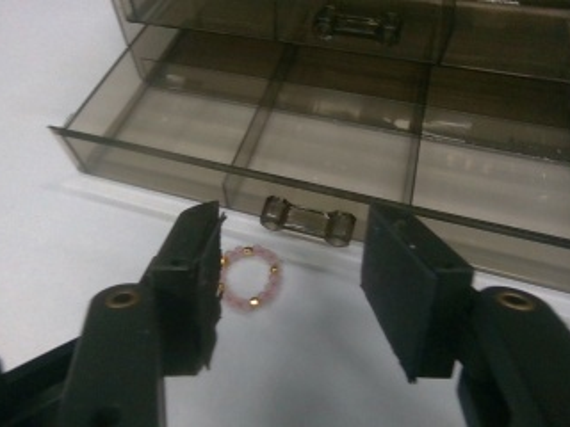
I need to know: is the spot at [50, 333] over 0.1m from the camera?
Yep.

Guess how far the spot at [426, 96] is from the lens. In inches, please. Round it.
8

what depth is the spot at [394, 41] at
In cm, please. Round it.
16

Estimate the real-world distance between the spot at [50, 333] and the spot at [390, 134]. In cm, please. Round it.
17

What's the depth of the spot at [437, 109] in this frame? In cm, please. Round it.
20

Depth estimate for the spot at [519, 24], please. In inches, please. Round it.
6

